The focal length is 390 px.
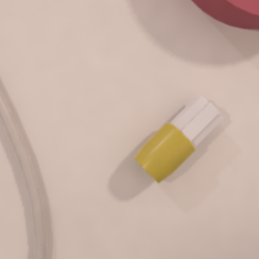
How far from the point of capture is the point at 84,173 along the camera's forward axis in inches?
5.83

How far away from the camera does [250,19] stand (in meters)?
0.141

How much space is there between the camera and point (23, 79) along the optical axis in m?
0.143

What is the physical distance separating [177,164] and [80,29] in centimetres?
6.1

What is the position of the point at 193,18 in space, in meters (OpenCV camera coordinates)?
(0.024, -0.042, 0.152)

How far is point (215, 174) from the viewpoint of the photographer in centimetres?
15.6

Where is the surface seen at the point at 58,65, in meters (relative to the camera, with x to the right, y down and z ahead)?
(-0.026, -0.023, 0.145)

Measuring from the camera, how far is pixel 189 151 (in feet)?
0.460

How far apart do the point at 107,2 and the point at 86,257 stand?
0.097m

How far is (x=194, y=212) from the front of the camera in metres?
0.155

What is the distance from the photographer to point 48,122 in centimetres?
14.5

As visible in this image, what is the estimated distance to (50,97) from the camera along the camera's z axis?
145 mm
